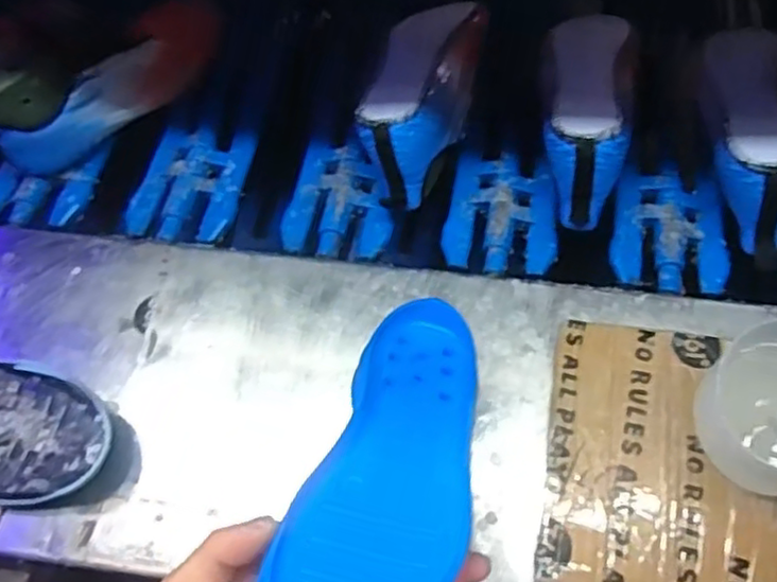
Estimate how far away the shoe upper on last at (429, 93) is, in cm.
61.7
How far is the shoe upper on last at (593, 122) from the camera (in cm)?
59.8
